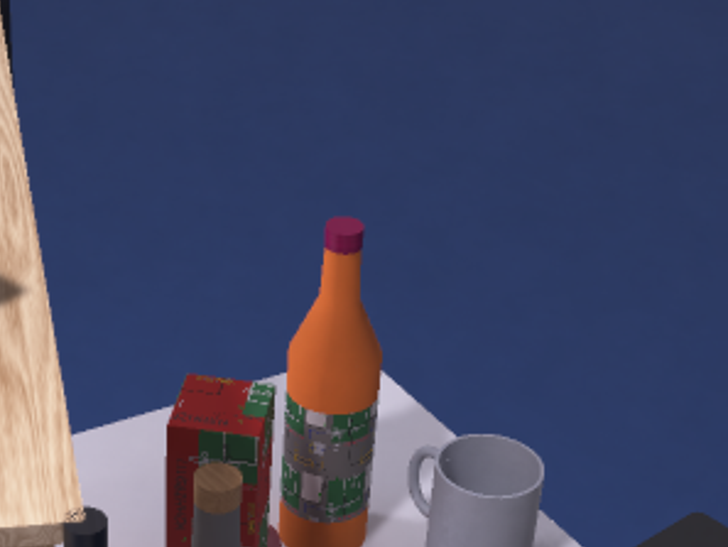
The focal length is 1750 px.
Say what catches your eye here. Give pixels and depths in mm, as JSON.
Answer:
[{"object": "mug", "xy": [474, 523], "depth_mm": 1409}]

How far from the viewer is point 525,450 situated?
1.46 m

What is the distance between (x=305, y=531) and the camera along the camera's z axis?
4.797ft

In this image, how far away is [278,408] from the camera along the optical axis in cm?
166.6

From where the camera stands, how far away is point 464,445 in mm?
1468
